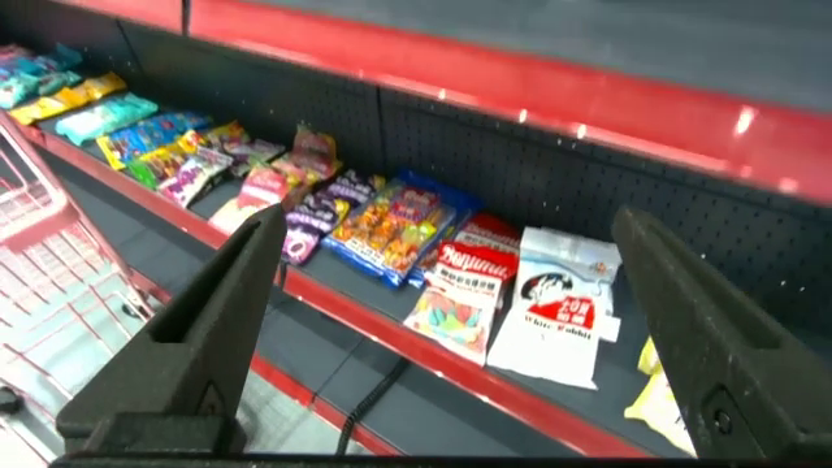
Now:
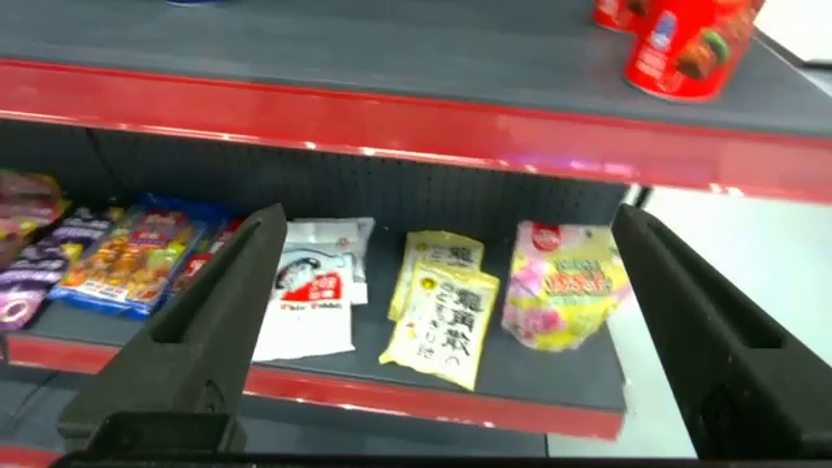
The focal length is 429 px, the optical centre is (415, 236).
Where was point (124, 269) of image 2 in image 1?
[382, 236]
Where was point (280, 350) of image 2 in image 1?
[515, 362]
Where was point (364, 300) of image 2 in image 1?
[613, 339]
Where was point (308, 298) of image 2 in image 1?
[556, 318]
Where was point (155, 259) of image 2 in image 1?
[409, 234]
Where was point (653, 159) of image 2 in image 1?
out of view
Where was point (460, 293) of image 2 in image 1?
hidden
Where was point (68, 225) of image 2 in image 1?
[339, 183]
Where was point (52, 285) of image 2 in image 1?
[325, 234]
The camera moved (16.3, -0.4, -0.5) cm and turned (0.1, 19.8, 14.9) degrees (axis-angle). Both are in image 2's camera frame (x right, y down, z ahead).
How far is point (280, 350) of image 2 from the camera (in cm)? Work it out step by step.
Match in image 1: (515, 362)
Lens distortion: small
Corrected for the turn = (515, 362) rotated by (-0.1, -19.8, -14.9) degrees = (395, 349)
Disparity in x = 395 - 280 = 115 px
Pixels from centre = 395 - 415 = -20 px
Depth = (focal length * move right - pixels from centre * move ahead) / disparity = (429 * 16.3 - (-20) * (-0.5)) / 115 = (6992.7 - 10) / 115 = 6982.7 / 115 = 60.7 cm
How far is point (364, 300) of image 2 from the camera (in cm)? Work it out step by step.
Match in image 1: (613, 339)
Lens distortion: small
Corrected for the turn = (613, 339) rotated by (-0.1, -19.8, -14.9) degrees = (471, 299)
Disparity in x = 471 - 364 = 107 px
Pixels from centre = 471 - 415 = 56 px
Depth = (focal length * move right - pixels from centre * move ahead) / disparity = (429 * 16.3 - 56 * (-0.5)) / 107 = (6992.7 - (-28)) / 107 = 7020.7 / 107 = 65.6 cm
